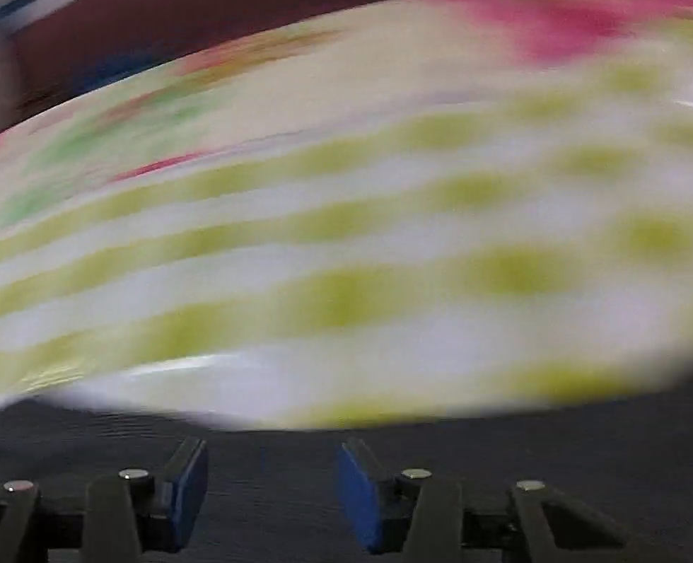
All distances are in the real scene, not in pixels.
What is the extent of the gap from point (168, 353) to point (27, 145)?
875 mm

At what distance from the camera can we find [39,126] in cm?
103.1

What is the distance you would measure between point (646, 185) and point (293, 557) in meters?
0.365

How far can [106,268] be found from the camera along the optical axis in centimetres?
44.4

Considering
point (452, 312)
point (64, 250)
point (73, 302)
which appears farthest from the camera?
point (64, 250)

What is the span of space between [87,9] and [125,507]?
2.312 m

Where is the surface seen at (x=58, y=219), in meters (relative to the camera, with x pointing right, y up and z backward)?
(-0.345, 0.082, -0.566)

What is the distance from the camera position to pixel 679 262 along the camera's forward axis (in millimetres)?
296

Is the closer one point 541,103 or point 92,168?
point 541,103

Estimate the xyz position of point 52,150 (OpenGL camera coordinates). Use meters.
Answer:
(-0.522, 0.252, -0.828)

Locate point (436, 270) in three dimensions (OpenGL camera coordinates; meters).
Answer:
(0.062, 0.008, -0.355)

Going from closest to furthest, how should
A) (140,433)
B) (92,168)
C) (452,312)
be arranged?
(140,433) → (452,312) → (92,168)

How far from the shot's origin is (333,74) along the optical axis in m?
0.691

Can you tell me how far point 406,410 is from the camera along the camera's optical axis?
26.3cm

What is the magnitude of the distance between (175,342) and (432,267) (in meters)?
0.184

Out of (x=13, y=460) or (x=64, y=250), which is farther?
(x=64, y=250)

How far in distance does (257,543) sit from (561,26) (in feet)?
2.150

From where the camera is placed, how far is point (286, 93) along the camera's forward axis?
68.1cm

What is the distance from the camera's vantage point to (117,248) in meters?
0.467

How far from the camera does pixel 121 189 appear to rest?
57.8 cm

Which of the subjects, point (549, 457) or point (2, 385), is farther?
point (2, 385)

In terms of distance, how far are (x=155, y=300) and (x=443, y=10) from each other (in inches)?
25.88

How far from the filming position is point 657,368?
243mm
